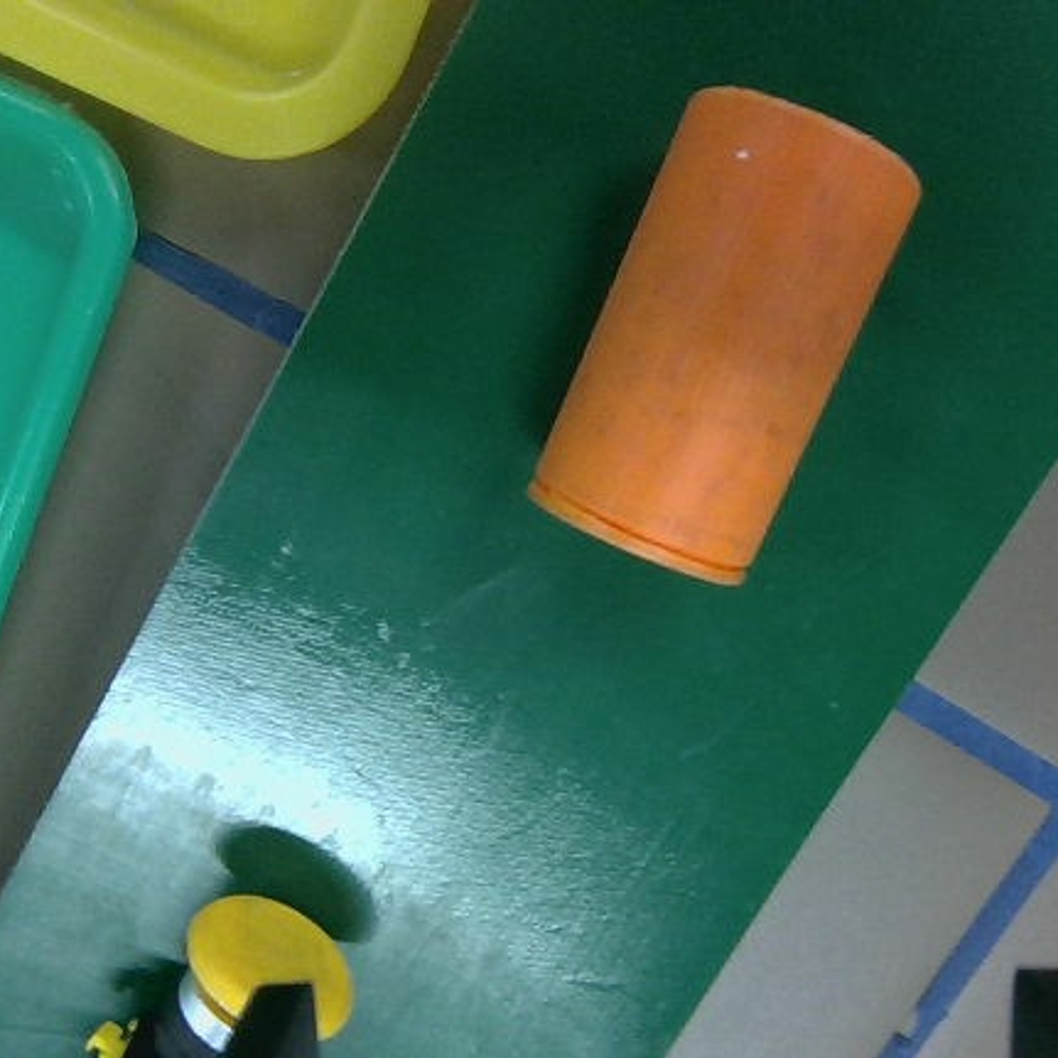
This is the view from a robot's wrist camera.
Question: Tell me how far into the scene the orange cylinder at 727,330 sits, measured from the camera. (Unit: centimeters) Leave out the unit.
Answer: 20.2

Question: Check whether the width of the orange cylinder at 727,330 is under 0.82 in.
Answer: No

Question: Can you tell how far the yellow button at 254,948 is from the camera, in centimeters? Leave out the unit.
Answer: 25.0

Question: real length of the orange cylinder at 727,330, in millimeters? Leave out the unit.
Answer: 82

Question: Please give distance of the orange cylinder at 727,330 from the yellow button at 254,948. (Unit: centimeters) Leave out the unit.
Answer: 16.5

